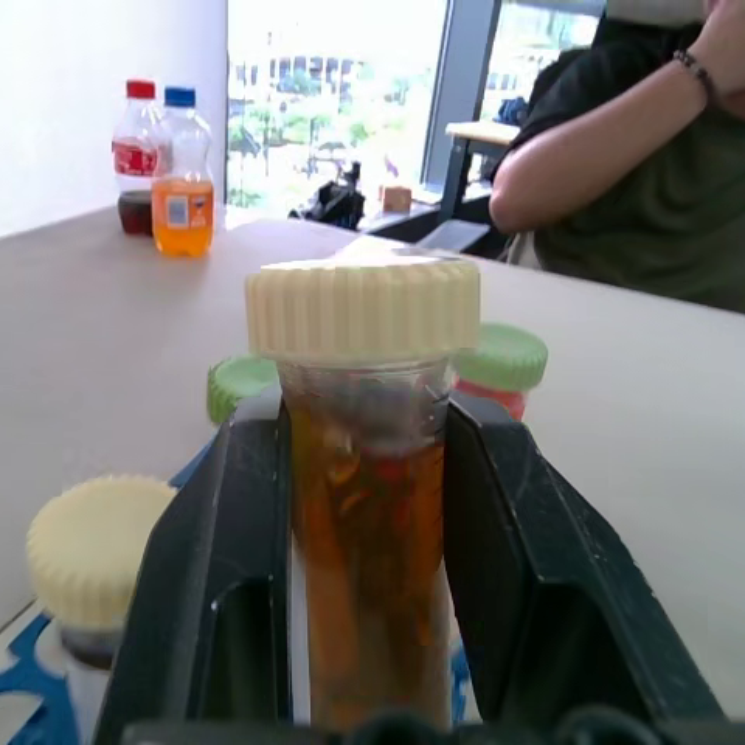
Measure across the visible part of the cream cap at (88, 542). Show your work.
Real size ≈ 3.3 cm
Edges: (58, 621), (115, 476)
Apparent size = sqrt((115 - 58)^2 + (621 - 476)^2) = 156 px
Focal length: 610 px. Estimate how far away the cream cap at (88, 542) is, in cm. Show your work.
Distance from the camera = focal length * real size / apparent size = 610 * 3.3 / 156 = 12.9 cm
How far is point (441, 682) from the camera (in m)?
0.093
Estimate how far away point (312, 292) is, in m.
0.073
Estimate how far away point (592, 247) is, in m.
0.825
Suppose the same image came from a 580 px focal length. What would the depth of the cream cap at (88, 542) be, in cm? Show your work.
Distance from the camera = focal length * real size / apparent size = 580 * 3.3 / 156 = 12.3 cm
